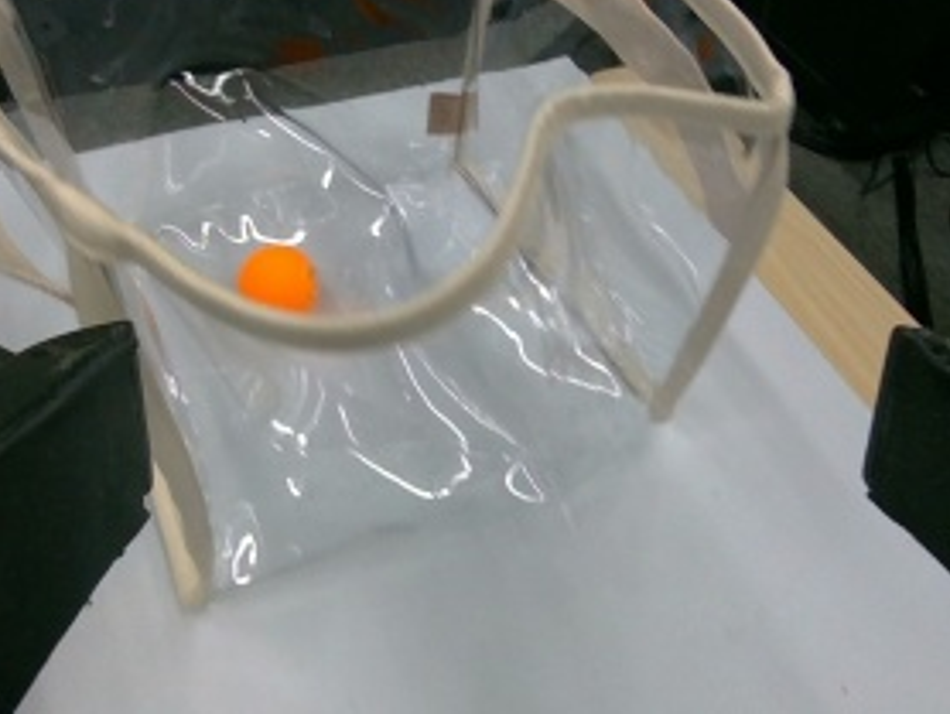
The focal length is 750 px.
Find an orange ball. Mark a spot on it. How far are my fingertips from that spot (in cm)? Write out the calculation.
Where the fingertips would meet: at (501, 346), depth: about 11.2 cm
Orange ball: at (275, 278), depth: about 35.6 cm
Ahead = object depth - fingertip depth = 35.6 - 11.2 = 24.4 cm
Right of the fingertips: about -8.9 cm
Down from the fingertips: about -1.8 cm
Straight-line distance = sqrt(ahead^2 + right^2 + down^2) = sqrt(24.4^2 + (-8.9)^2 + (-1.8)^2) = 26.0 cm
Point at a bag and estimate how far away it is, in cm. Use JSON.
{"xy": [377, 145], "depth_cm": 46.5}
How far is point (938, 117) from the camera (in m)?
1.491
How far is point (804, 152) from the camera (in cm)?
152.4
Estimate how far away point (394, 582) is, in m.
0.311
